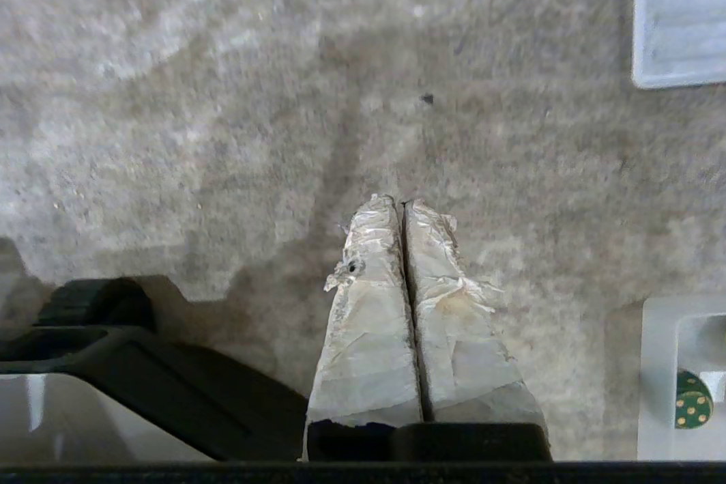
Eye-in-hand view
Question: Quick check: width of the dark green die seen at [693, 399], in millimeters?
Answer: ~38 millimeters

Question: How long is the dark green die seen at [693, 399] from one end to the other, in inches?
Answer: ~2.3 inches

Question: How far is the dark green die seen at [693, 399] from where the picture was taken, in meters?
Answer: ~0.467 meters

